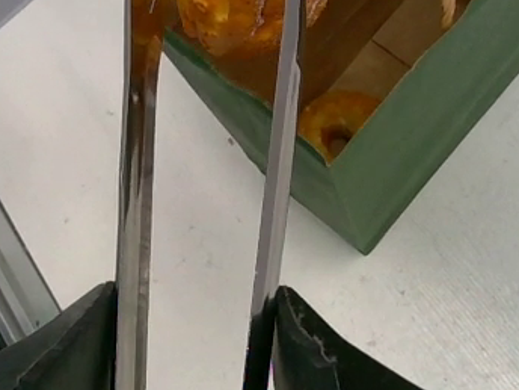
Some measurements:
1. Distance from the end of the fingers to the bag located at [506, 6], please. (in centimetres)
Something like 21.3 cm.
